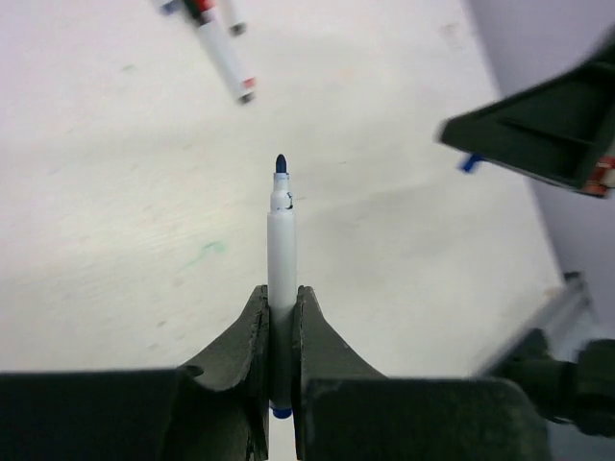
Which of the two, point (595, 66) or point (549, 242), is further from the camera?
point (549, 242)

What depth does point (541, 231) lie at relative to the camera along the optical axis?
0.643 meters

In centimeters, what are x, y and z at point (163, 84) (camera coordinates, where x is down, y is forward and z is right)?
(-11.9, 29.9, -12.0)

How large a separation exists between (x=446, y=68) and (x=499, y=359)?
0.430m

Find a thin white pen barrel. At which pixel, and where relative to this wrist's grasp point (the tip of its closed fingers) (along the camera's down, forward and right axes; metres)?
[282, 241], offset (-0.022, -0.030, -0.002)

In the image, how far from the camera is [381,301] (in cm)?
38.6

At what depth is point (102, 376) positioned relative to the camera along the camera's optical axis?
0.110ft

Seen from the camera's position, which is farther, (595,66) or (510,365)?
(510,365)

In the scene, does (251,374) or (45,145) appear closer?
(251,374)

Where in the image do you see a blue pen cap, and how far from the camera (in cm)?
(468, 163), 23.2 cm

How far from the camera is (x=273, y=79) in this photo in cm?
36.7

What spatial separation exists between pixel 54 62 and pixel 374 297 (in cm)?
32.7

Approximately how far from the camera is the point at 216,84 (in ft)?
1.075

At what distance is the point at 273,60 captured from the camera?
373 millimetres

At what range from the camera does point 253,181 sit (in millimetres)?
327

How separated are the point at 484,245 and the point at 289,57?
0.359 meters

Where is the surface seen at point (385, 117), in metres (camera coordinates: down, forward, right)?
(-0.142, 0.457, 0.088)

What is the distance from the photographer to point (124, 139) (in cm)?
27.1

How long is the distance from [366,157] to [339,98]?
0.073 meters
